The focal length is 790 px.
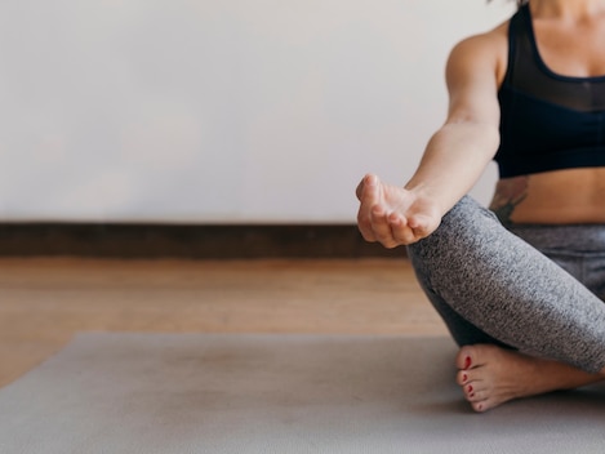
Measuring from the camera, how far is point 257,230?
258 centimetres

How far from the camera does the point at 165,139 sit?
249cm

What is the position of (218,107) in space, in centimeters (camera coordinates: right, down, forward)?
(-26, -37, 244)

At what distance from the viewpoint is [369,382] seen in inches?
49.4

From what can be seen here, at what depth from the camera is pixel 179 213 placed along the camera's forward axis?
8.38 ft

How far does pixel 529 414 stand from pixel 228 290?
4.12 feet

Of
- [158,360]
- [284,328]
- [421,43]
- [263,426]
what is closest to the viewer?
[263,426]

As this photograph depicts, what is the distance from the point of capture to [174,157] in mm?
2500

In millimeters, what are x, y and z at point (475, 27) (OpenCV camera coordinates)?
(497, -573, 2260)

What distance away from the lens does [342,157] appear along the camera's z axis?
94.8 inches

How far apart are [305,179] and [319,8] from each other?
0.52m

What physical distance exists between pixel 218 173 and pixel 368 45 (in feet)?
2.01

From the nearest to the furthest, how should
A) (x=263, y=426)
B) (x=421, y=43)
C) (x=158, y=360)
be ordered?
(x=263, y=426) < (x=158, y=360) < (x=421, y=43)

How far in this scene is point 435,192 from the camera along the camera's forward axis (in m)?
0.90

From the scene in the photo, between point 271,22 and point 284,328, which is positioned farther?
point 271,22

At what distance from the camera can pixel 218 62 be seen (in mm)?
2411

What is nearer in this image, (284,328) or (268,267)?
(284,328)

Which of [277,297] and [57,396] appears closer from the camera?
[57,396]

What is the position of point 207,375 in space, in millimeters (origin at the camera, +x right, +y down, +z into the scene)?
(-160, 250, 1318)

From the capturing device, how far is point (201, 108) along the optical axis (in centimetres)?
245

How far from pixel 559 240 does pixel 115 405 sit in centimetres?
73

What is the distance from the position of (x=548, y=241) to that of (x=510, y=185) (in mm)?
119

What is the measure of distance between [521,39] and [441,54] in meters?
1.02
